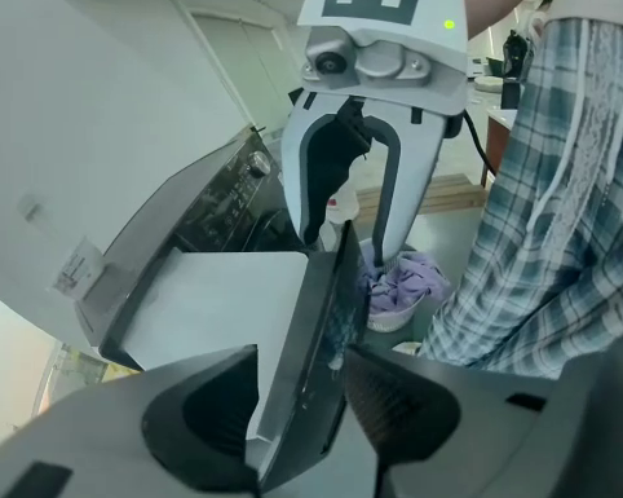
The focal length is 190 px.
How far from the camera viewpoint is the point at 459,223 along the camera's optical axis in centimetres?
115.1

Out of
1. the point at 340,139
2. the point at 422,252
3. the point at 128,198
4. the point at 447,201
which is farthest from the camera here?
the point at 447,201

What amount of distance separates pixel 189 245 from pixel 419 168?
33.1cm

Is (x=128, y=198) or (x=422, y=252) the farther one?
(x=128, y=198)

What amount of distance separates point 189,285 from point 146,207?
52.1 cm

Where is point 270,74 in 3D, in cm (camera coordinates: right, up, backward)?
(-70.4, 320.4, -281.2)

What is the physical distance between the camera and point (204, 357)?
3.30 inches

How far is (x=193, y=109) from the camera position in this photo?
1.209m

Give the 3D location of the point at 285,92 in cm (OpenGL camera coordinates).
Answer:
(-50.0, 317.0, -329.5)

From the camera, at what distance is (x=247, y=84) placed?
2.141 metres

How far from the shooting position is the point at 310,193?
0.133m

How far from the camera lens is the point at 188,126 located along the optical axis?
1173mm

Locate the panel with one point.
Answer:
[316, 316]

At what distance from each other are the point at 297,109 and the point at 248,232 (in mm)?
326

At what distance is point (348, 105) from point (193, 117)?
1743mm

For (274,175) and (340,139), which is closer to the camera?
(340,139)

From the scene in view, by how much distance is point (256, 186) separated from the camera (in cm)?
45.4

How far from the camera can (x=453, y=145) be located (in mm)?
1824
